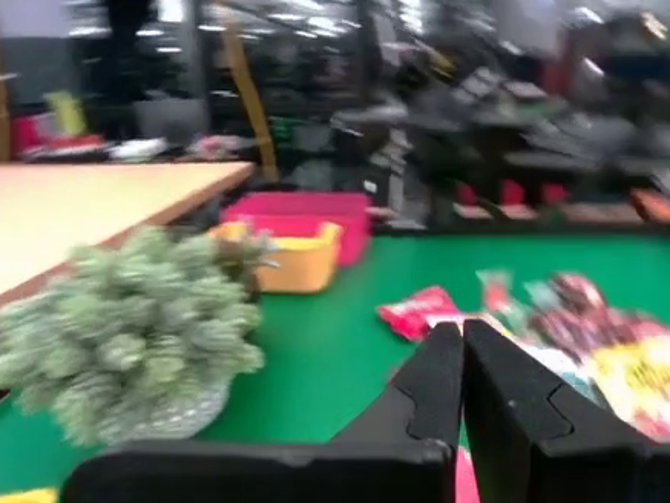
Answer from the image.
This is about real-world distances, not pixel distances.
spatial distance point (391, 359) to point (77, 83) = 356 cm.
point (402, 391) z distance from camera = 7 cm.
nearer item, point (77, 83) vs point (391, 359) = Point (391, 359).
